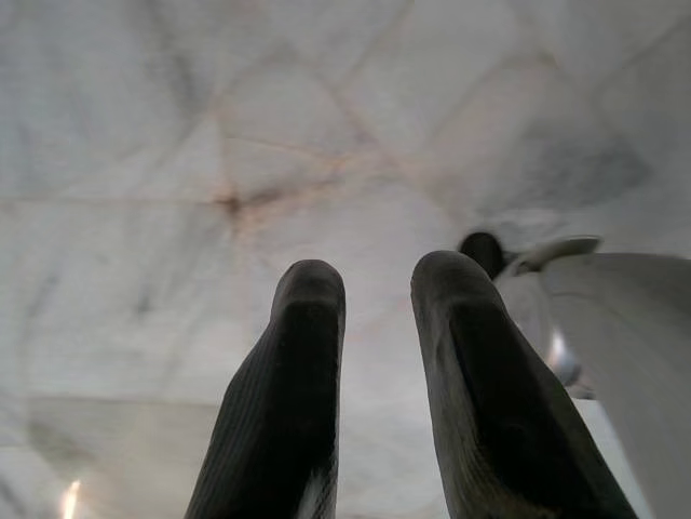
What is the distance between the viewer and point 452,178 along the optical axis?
64.1 centimetres

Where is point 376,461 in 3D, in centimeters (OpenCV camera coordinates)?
(4.3, 32.0, 69.3)

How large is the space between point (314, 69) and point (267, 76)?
2.82 inches

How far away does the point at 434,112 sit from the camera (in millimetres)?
637

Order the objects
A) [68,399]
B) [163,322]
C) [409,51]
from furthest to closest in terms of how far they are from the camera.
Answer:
1. [68,399]
2. [163,322]
3. [409,51]

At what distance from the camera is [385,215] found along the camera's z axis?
0.65m

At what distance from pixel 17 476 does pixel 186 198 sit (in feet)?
2.15

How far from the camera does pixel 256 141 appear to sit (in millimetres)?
660

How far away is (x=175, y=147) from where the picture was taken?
0.68 metres

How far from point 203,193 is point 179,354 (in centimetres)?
26.5

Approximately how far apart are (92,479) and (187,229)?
0.54m

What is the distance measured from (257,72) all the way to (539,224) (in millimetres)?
471

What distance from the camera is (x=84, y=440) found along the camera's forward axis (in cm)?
80.9

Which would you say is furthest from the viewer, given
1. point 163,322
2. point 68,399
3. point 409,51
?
point 68,399

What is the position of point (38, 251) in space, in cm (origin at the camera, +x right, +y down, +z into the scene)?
(-54.1, -1.2, 75.9)

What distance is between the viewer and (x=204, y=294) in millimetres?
693

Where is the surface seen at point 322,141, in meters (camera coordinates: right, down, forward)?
(-0.040, -0.174, 0.653)

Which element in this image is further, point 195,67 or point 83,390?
point 83,390

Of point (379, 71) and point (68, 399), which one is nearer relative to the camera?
point (379, 71)

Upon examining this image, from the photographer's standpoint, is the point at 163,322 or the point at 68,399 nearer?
the point at 163,322

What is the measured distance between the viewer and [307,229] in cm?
66.6

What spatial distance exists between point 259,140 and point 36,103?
0.45 meters

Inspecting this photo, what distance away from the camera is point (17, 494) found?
84.2cm
